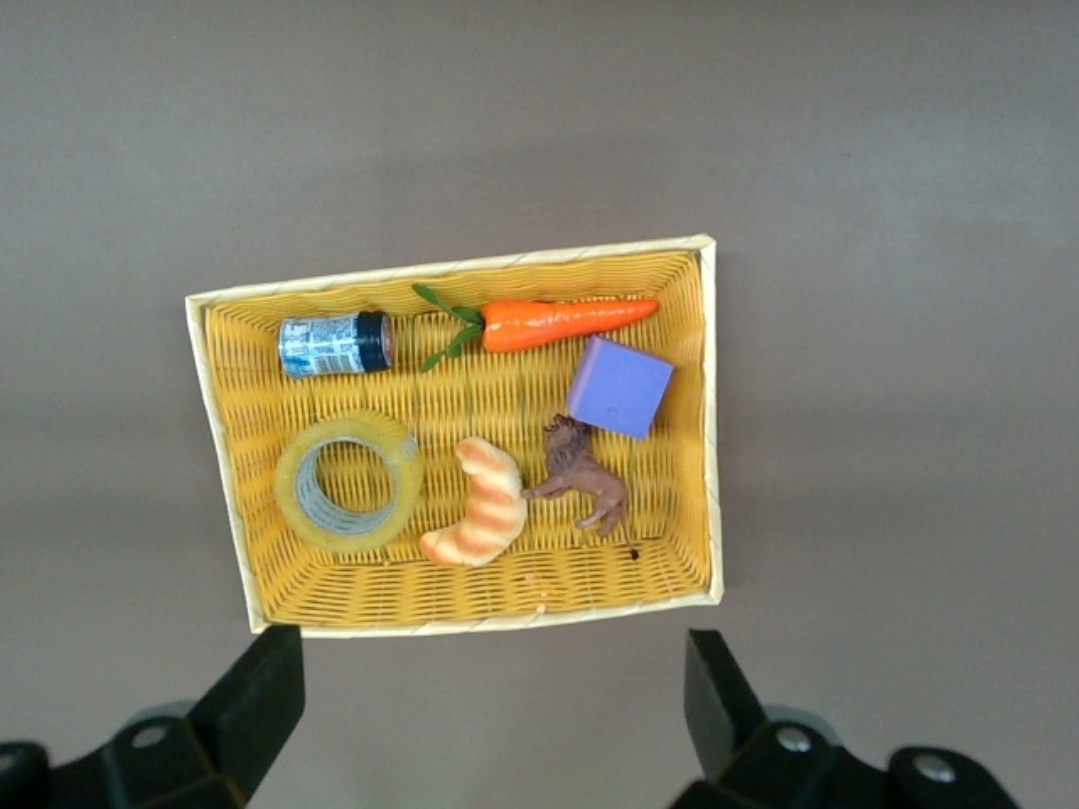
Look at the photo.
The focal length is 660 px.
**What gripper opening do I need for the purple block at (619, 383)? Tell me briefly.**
It measures about 65 millimeters.

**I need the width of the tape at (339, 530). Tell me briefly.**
114 millimeters wide.

